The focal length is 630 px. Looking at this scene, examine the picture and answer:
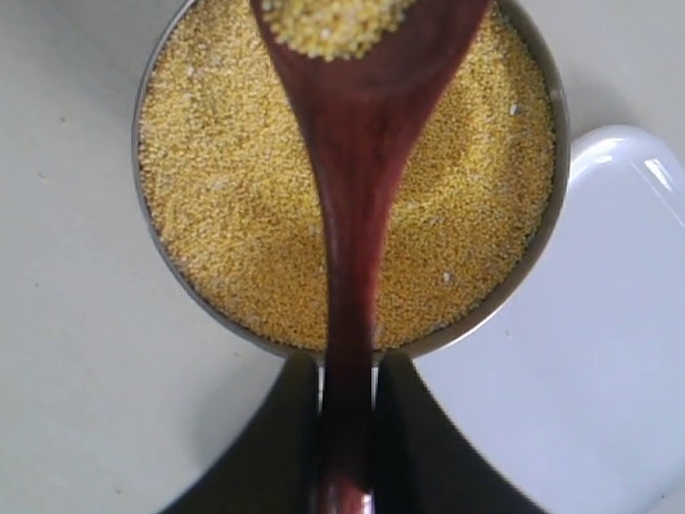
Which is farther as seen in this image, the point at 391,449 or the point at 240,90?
the point at 240,90

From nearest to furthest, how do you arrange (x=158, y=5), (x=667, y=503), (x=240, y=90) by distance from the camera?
(x=240, y=90)
(x=158, y=5)
(x=667, y=503)

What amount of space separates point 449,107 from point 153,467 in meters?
0.212

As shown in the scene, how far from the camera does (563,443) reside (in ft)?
1.048

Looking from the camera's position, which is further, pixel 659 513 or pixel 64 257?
pixel 659 513

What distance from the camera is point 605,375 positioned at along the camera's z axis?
316 mm

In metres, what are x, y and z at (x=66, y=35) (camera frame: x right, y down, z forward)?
(-0.116, -0.093, 0.267)

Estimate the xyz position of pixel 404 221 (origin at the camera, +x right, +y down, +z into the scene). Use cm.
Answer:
(2.3, -1.3, 23.6)

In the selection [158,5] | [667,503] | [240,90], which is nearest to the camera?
[240,90]

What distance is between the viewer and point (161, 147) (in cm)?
21.7

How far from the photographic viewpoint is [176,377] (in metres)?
0.296

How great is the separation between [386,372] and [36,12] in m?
0.237

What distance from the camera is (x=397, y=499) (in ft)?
0.301

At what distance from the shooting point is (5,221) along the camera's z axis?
27.7 centimetres

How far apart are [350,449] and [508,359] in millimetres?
219

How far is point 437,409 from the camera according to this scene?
0.099 metres

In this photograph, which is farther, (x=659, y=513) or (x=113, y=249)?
(x=659, y=513)

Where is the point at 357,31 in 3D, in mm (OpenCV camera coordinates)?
(3, -37, 103)

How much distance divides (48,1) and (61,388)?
0.168 m

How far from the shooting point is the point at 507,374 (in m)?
0.311

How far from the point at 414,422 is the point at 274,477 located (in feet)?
0.081

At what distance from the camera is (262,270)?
0.236 metres

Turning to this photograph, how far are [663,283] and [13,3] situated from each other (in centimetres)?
32.0
